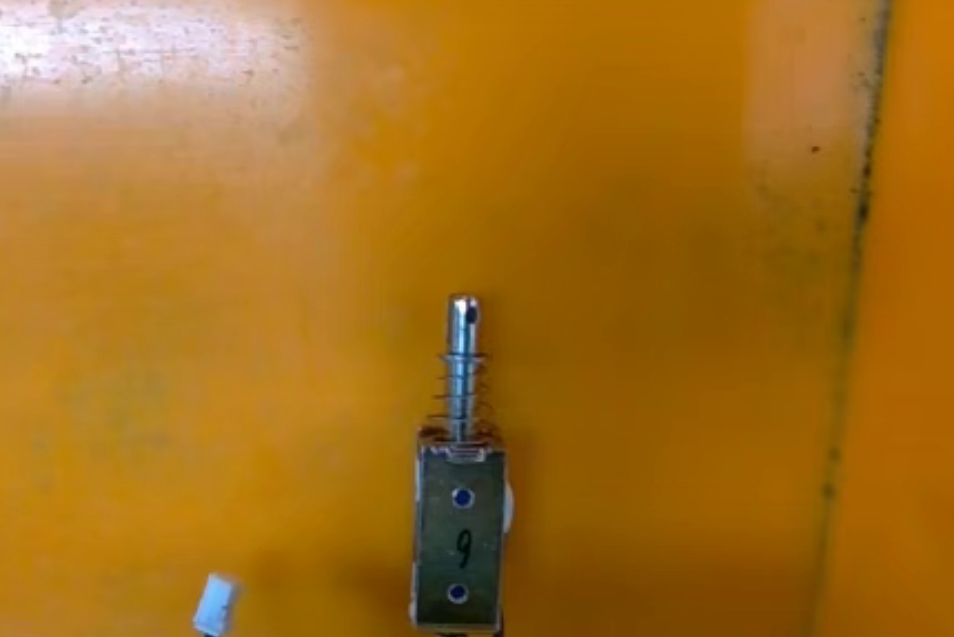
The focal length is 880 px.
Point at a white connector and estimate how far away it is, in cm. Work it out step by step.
Position in the image: (216, 607)
Edges: (208, 633), (226, 578)
Apparent size = √((226 - 208)² + (633 - 578)²) = 58 px
Physical size ≈ 1.0 cm
Depth = focal length × physical size / apparent size = 880 × 1.0 / 58 = 15.2 cm
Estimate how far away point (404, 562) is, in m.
0.152
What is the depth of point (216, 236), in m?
0.142
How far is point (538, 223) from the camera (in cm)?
14.3
